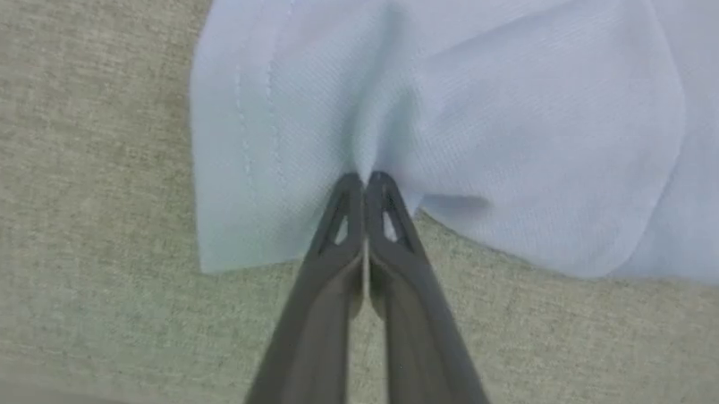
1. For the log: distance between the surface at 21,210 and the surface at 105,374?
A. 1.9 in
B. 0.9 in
A
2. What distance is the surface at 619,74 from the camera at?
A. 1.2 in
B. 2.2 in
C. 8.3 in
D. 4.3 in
D
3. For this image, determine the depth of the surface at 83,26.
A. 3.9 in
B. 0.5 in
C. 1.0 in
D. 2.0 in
A
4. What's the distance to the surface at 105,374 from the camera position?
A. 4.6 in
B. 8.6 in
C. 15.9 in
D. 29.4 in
A
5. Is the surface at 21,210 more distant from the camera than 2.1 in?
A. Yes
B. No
A
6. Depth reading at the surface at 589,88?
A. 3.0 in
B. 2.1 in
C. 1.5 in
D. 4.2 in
D
